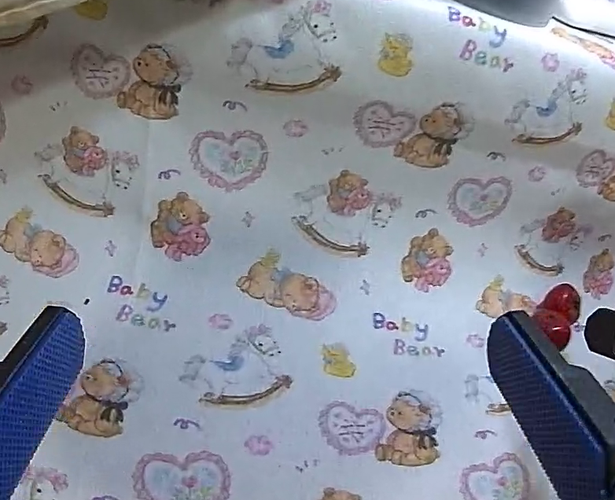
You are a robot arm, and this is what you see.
nearer of the point at (281, 209) and the point at (185, 499)	point at (185, 499)
3D dist the point at (281, 209) to the point at (363, 194) (centimetres)	4.2
estimated depth of the point at (154, 321) (centimetres)	21.6
camera range to the point at (363, 194) (centimetres)	24.0
camera depth of the point at (474, 132) (centimetres)	21.7
the point at (297, 471) camera range (centimetres)	18.1
the point at (89, 207) depth from viewpoint (centimetres)	22.7
